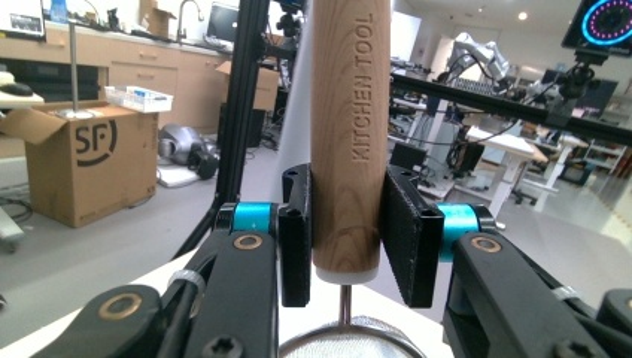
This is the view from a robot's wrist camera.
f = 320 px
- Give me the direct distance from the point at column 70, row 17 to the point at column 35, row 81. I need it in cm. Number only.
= 50.4
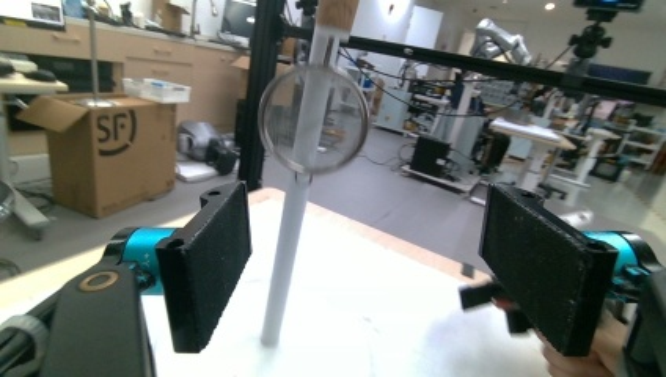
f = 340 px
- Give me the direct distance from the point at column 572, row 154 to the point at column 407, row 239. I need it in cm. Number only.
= 353.8
